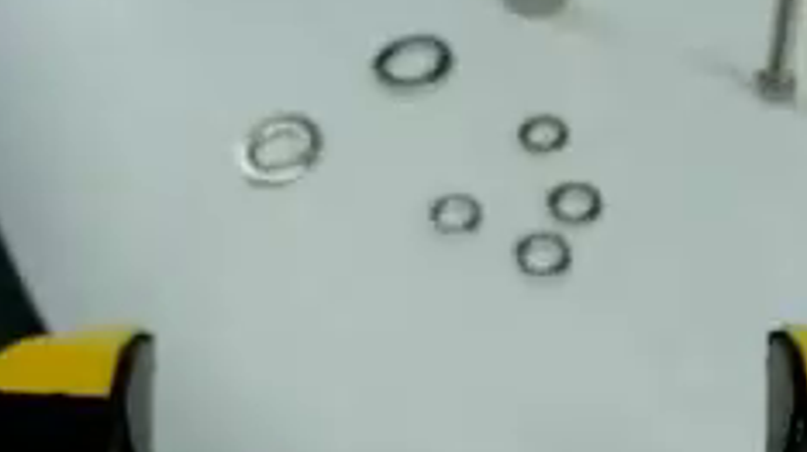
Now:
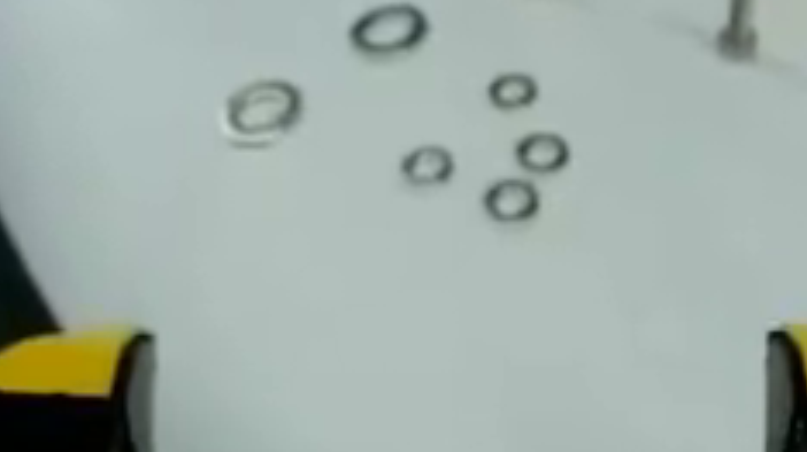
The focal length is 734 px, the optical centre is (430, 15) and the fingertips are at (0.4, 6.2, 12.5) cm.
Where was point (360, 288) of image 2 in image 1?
[383, 337]
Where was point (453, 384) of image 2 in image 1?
[478, 441]
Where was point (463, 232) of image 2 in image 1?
[490, 283]
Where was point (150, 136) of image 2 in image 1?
[163, 163]
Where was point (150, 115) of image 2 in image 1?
[165, 140]
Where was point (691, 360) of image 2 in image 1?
[716, 403]
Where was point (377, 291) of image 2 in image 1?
[401, 342]
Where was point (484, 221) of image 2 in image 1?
[512, 274]
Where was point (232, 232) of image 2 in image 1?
[249, 271]
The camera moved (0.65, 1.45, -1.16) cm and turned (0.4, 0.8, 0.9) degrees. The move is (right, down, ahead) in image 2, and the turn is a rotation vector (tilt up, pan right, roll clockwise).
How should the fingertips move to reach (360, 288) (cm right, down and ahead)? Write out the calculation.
Same point in image 1: (383, 337)
Lens distortion: too large to triangulate
Depth ≈ 21.9 cm
Right of the camera ≈ -2.2 cm
Down from the camera ≈ 8.6 cm
From the fingertips = (right, down, depth) − fingertips = (-2.2, 8.6, 21.9) − (0.4, 6.2, 12.5) = (-2.6, 2.4, 9.4) cm
Between the fingers? no
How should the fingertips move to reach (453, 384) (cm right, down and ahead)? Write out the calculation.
Same point in image 1: (478, 441)
Lens distortion: too large to triangulate
Depth ≈ 18.6 cm
Right of the camera ≈ 0.7 cm
Down from the camera ≈ 10.3 cm
From the fingertips = (right, down, depth) − fingertips = (0.7, 10.3, 18.6) − (0.4, 6.2, 12.5) = (0.3, 4.1, 6.1) cm
Between the fingers? no
